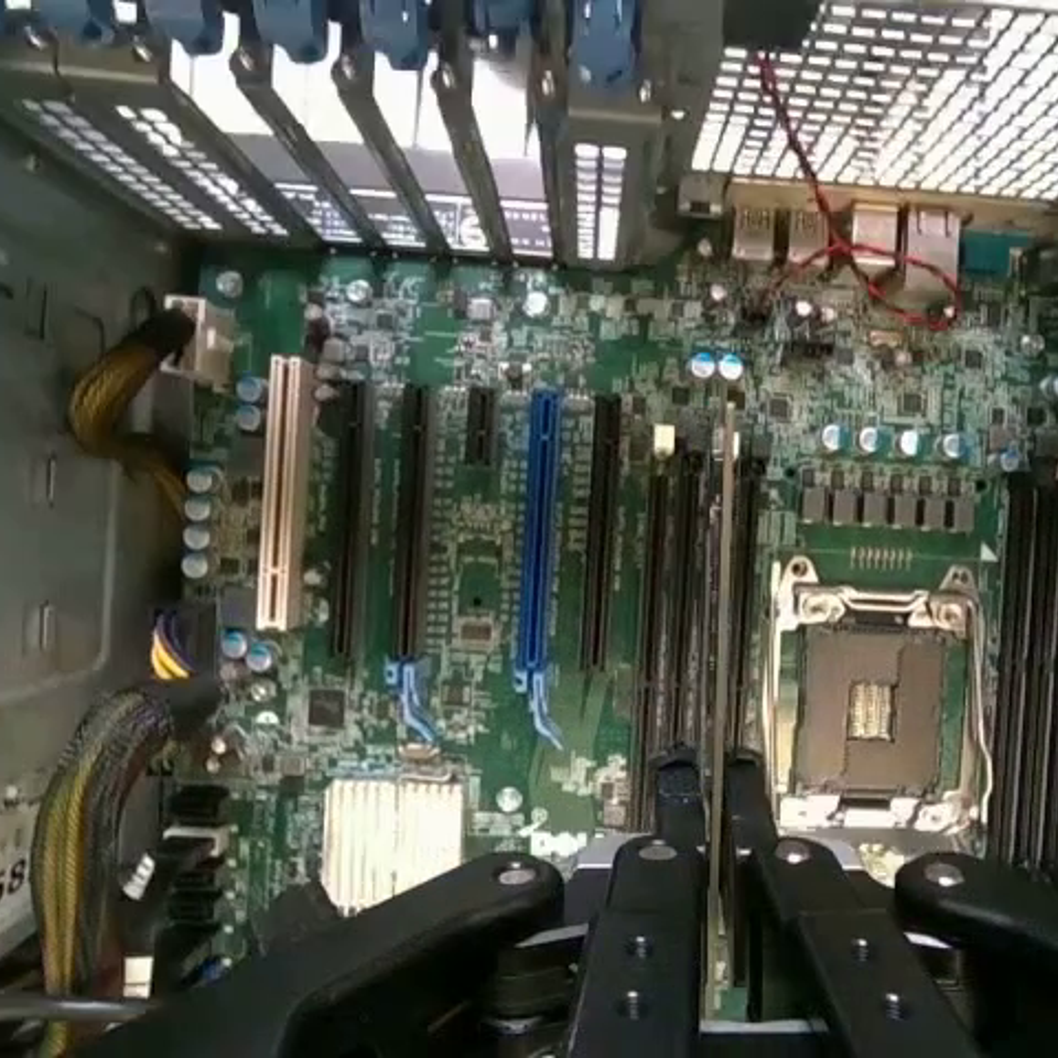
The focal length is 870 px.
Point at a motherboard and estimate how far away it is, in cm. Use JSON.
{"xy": [494, 505], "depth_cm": 29.0}
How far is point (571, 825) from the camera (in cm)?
29.3
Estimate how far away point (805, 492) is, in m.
0.288
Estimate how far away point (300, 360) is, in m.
0.270
